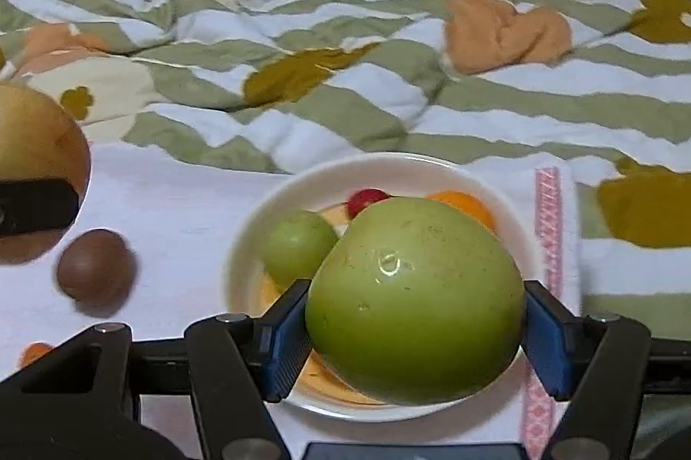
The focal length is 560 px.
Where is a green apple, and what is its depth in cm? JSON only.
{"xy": [415, 301], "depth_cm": 10.9}
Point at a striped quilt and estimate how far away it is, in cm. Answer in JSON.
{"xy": [291, 47], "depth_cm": 93.6}
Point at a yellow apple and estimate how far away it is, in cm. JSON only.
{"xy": [7, 132], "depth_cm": 15.9}
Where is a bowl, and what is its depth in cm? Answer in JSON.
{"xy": [320, 189], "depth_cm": 39.6}
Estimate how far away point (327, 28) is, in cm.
95.1
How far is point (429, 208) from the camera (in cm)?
12.6
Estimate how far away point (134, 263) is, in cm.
37.3
